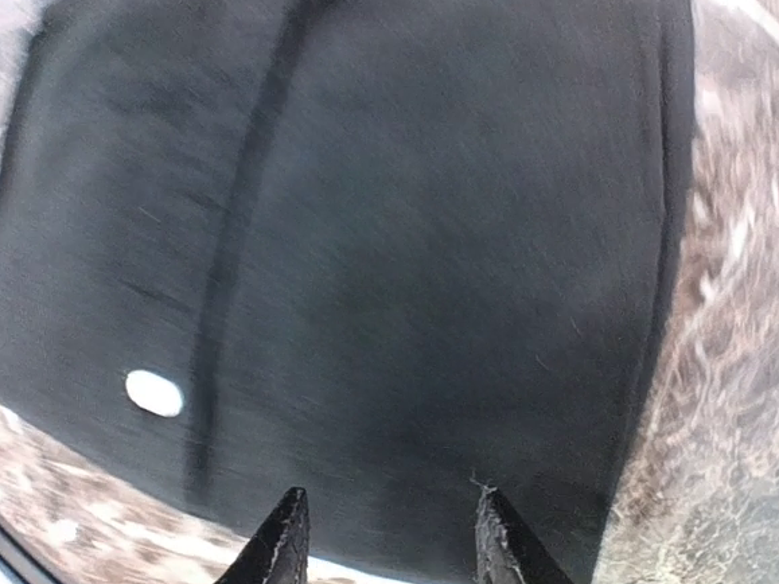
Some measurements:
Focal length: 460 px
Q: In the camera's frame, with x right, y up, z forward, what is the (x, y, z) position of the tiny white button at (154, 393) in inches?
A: [-3.3, -1.7, 5.7]
